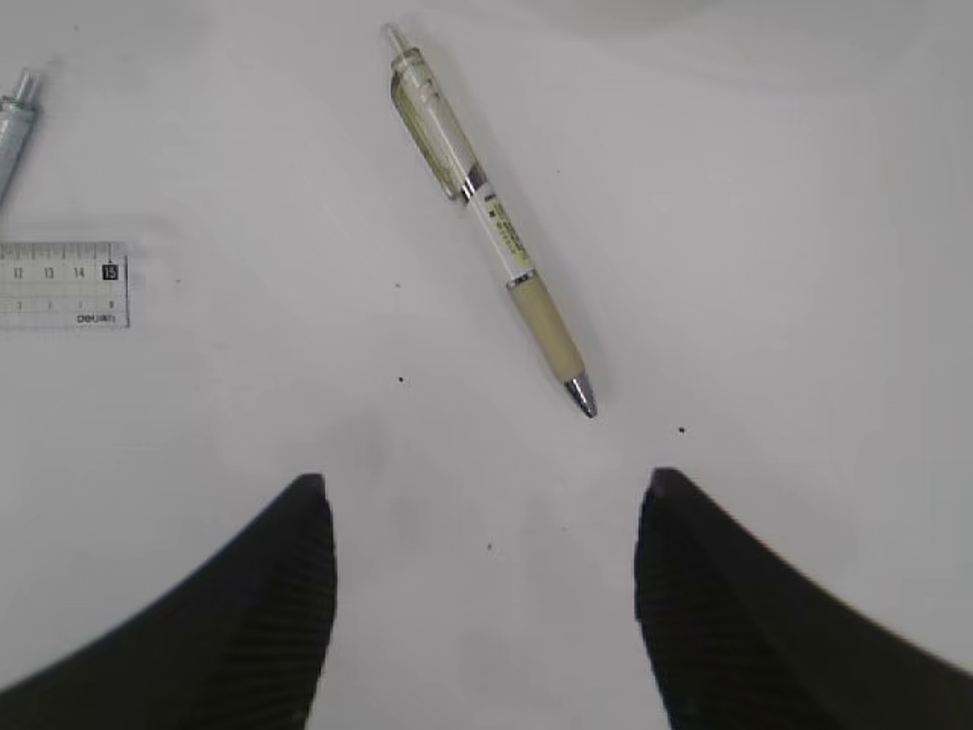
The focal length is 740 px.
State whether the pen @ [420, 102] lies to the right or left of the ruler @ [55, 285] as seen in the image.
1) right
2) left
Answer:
1
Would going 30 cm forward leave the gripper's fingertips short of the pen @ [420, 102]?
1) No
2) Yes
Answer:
1
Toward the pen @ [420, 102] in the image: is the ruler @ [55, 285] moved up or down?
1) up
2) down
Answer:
1
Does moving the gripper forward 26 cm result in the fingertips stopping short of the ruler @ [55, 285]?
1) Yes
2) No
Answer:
2
